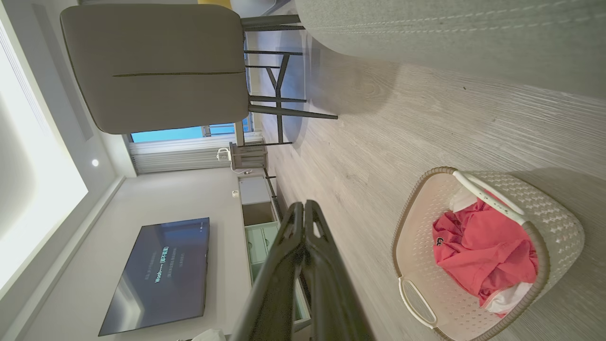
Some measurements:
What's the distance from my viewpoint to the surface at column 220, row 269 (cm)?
roughly 213.0 cm

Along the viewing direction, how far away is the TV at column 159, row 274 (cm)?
roughly 196.8 cm

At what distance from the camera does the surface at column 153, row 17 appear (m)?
roughly 0.724 m

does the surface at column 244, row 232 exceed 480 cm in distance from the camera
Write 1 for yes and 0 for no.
0

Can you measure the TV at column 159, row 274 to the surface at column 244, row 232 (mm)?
roughly 793 mm

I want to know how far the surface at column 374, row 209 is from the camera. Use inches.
roughly 34.0 in

